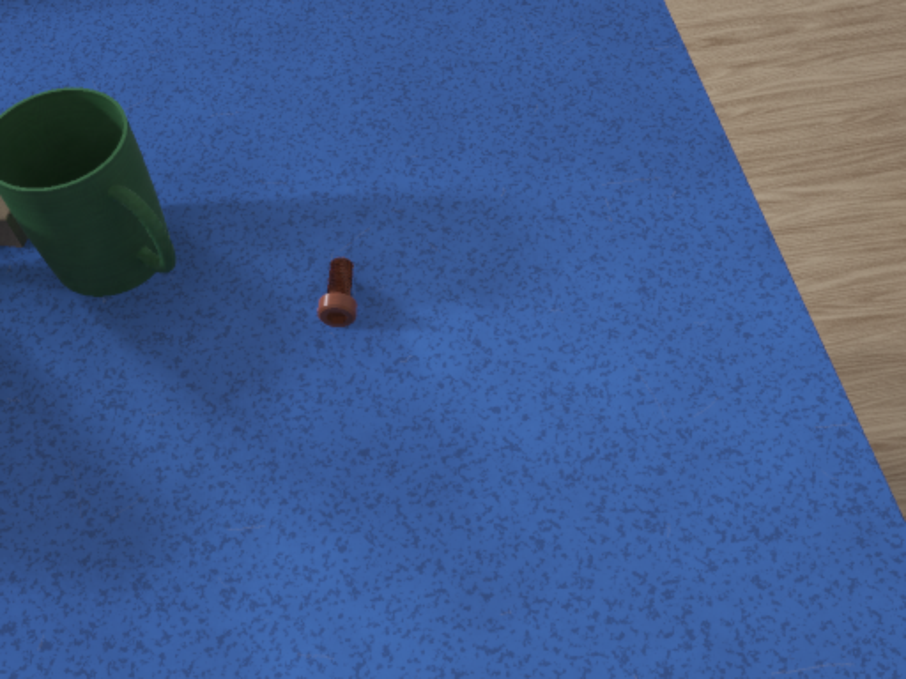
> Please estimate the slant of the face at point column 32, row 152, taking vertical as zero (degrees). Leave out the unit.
1
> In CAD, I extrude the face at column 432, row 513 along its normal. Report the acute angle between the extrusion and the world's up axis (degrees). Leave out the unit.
0
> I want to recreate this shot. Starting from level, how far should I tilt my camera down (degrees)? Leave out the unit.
55
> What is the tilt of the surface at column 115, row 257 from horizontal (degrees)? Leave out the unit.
87
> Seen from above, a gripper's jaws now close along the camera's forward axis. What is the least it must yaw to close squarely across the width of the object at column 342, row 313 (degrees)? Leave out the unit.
89
